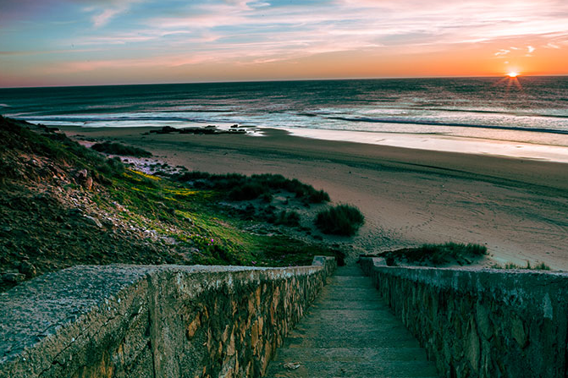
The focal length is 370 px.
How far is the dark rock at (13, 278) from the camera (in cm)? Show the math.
Endpoints: (1, 277), (25, 278)
True size ≈ 16.0 cm
Apparent size = sqrt((25 - 1)^2 + (278 - 277)^2) = 24 px
Depth = focal length * true size / apparent size = 370 * 16.0 / 24 = 246.7 cm
